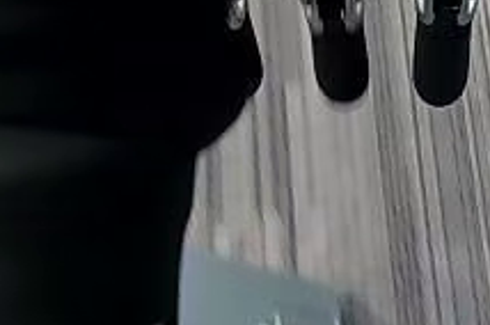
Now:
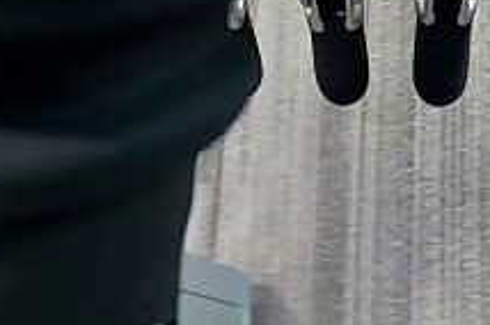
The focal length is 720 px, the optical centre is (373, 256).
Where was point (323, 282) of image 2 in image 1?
[404, 281]
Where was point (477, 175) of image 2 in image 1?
out of view
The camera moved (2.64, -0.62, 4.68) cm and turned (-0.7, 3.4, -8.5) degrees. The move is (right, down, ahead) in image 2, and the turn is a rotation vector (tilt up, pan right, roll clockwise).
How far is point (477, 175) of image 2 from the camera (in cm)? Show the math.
In image 1: out of view, so can't triangulate
Depth ~ 56.7 cm
